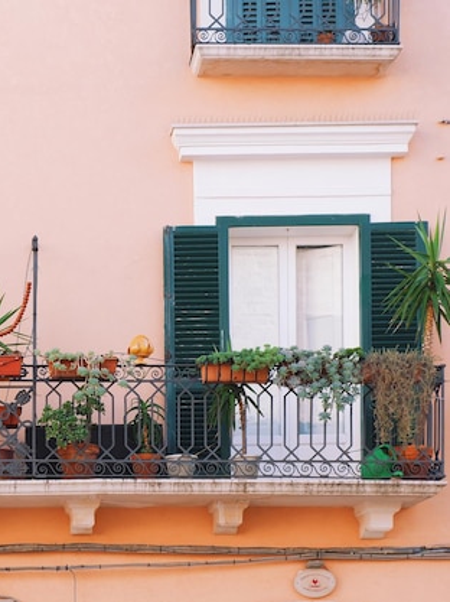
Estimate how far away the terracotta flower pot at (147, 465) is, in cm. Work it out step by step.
Endpoints: (130, 459), (161, 459)
True span ≈ 20.9 cm
Span in pixels = 161 - 130 = 31 px
Focal length ≈ 1900 px
Distance from the camera = focal length * true span / span in pixels = 1900 * 20.9 / 31 = 1281.0 cm
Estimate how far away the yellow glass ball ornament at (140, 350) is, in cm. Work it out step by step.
Endpoints: (148, 337), (130, 357)
True span ≈ 17.5 cm
Span in pixels = sqrt((148 - 130)^2 + (357 - 337)^2) = 27 px
Distance from the camera = focal length * true span / span in pixels = 1900 * 17.5 / 27 = 1231.5 cm
